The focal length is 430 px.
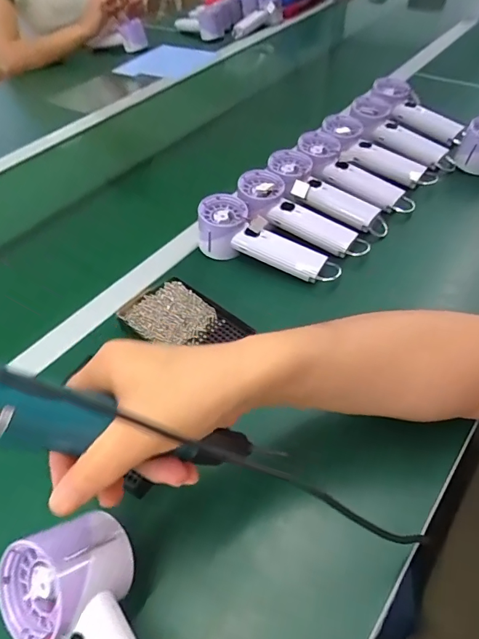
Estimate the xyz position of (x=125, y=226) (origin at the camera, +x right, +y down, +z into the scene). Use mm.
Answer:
(-318, -260, 1202)

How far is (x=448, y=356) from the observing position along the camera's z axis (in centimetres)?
31.1

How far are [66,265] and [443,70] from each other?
1039mm

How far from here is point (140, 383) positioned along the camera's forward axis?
0.825ft

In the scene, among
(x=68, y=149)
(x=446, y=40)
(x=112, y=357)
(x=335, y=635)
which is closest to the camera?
(x=112, y=357)

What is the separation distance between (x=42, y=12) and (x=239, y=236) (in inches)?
47.51

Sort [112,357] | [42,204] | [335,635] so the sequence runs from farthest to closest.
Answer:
[42,204]
[335,635]
[112,357]

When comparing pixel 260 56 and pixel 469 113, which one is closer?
pixel 469 113

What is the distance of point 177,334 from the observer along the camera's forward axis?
48.0 cm

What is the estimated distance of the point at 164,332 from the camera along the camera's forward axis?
479 mm

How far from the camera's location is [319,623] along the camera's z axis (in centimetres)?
32.3

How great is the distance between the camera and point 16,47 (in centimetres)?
120.3

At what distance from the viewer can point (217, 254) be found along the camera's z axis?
57.3 cm

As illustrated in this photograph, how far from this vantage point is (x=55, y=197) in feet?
4.28

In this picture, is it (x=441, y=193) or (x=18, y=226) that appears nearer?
(x=441, y=193)

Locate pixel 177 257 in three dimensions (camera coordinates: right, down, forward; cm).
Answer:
(-8.8, -8.7, 61.0)

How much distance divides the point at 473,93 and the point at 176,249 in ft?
2.83

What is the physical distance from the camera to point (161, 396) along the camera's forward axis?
0.25 meters

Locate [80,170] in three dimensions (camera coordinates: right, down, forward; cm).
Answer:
(-45.4, -42.8, 123.7)

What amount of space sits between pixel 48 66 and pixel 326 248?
46.35 inches

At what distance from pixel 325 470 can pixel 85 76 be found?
54.19 inches

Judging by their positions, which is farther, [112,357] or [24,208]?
[24,208]

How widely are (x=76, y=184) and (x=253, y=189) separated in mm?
881
